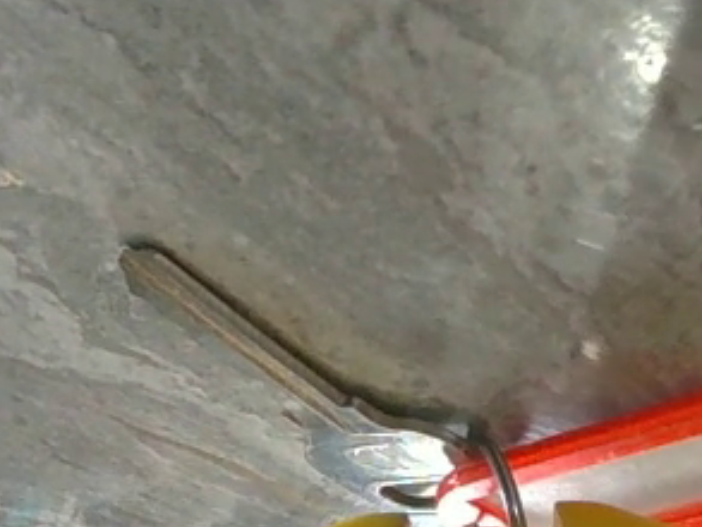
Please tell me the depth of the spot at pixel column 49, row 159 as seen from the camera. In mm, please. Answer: about 88 millimetres
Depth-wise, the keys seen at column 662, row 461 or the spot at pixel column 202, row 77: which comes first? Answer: the spot at pixel column 202, row 77
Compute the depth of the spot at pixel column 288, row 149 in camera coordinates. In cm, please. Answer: about 7.7 centimetres
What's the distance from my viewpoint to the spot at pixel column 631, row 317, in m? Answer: about 0.082 metres
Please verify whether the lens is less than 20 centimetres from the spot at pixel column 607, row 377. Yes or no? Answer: yes
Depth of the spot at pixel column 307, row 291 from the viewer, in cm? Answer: about 9.3 centimetres
